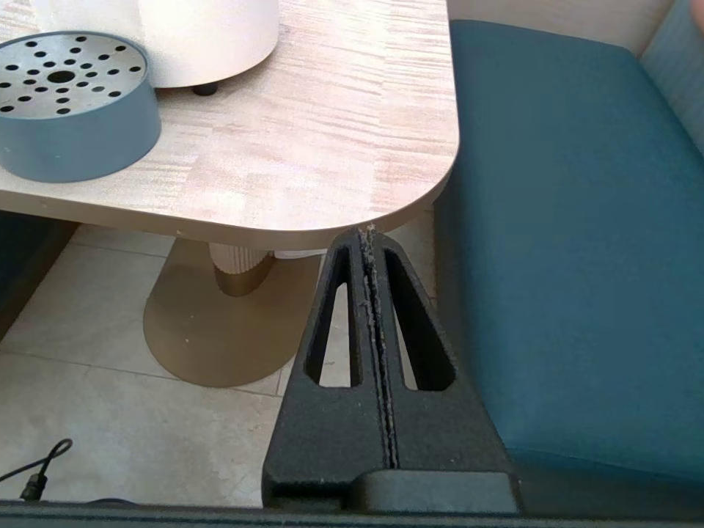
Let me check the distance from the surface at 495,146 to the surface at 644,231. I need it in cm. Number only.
28.4

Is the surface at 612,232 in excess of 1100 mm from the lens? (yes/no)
no

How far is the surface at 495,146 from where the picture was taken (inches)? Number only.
35.0

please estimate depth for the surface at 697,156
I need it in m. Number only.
0.963

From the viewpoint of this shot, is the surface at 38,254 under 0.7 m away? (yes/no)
no

